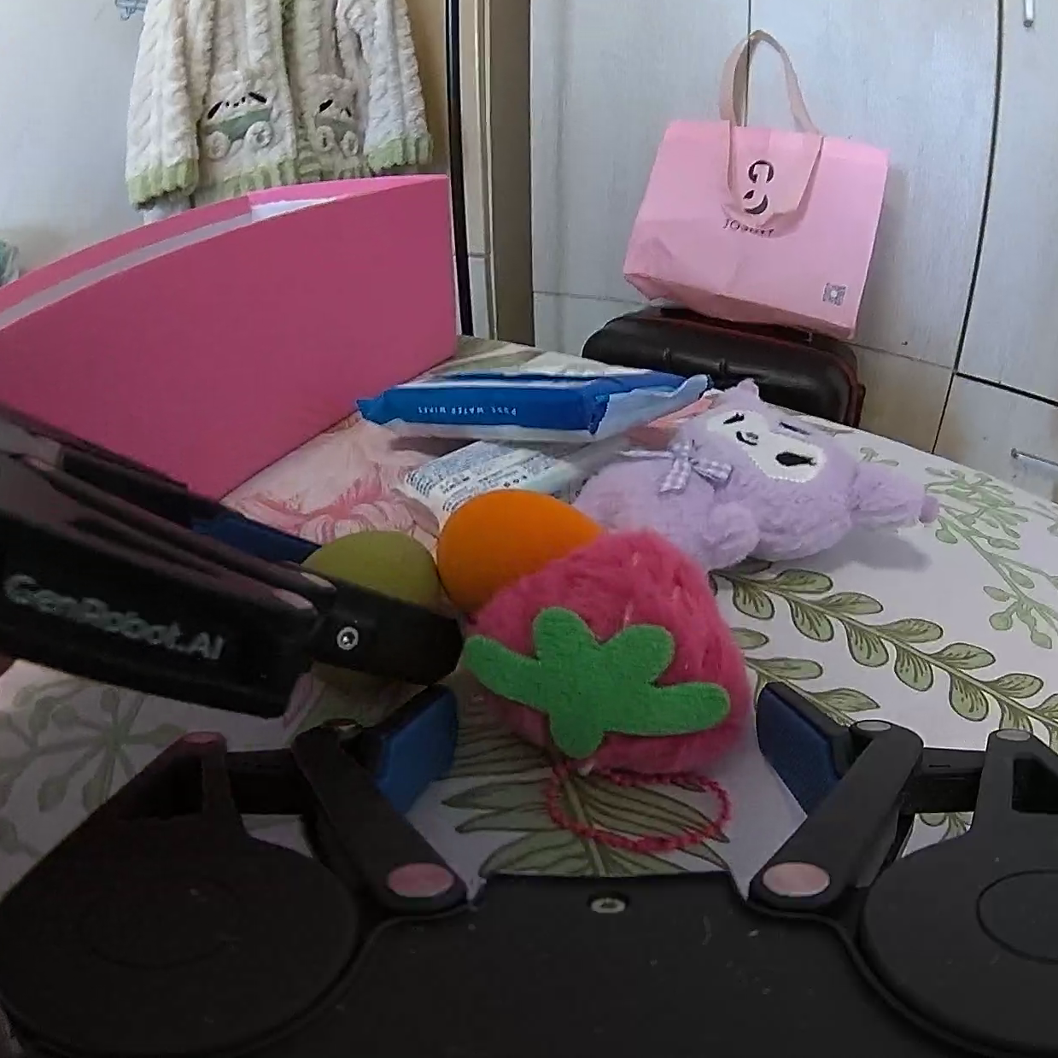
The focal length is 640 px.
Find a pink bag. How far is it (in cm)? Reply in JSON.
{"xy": [755, 223], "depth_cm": 71.3}
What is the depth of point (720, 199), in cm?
72.6
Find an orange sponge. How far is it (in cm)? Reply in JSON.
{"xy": [499, 539], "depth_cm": 16.5}
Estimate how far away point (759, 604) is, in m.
0.195
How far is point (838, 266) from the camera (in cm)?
67.9
